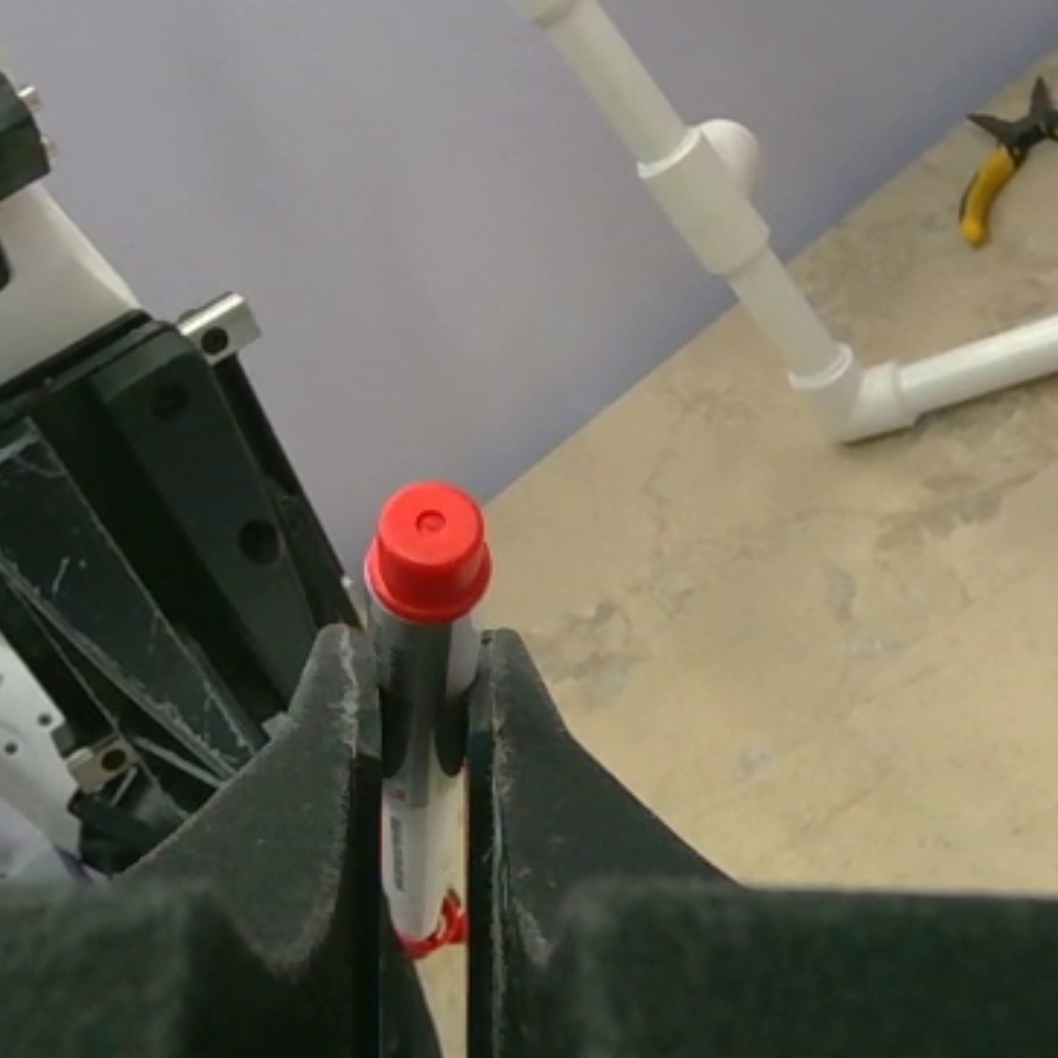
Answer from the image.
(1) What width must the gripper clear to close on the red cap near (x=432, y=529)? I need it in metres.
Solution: 0.011
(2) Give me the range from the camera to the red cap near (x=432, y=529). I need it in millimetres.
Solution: 111
